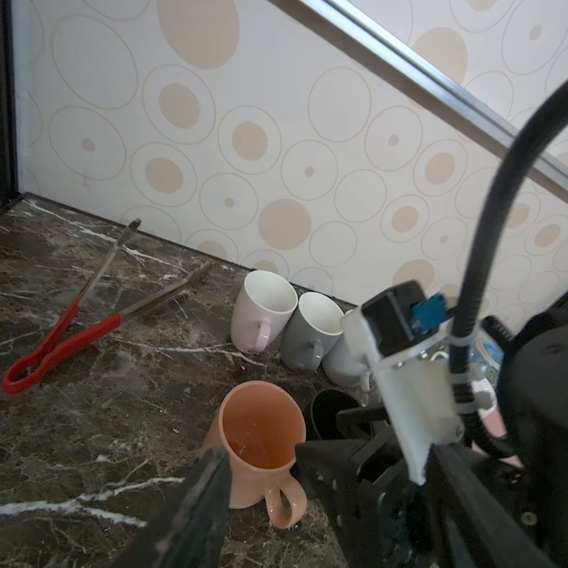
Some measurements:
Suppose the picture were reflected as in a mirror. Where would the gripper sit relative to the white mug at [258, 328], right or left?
left
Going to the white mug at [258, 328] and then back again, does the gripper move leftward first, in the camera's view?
yes
